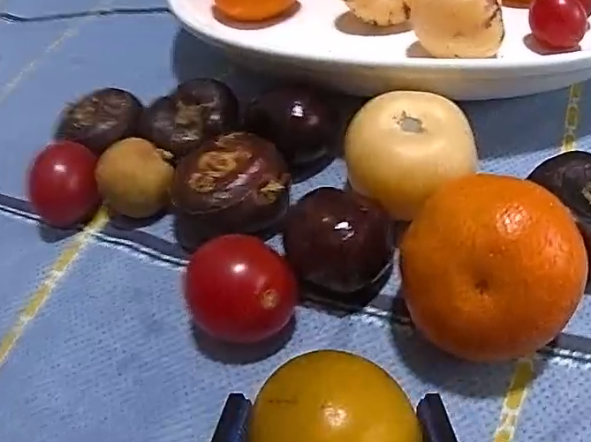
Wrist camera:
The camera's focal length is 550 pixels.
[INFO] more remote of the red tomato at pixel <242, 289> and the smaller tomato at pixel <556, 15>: the smaller tomato
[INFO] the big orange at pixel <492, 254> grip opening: 0.045 metres
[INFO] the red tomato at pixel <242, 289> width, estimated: 0.030 metres
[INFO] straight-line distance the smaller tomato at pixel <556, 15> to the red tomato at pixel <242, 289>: 0.177 metres
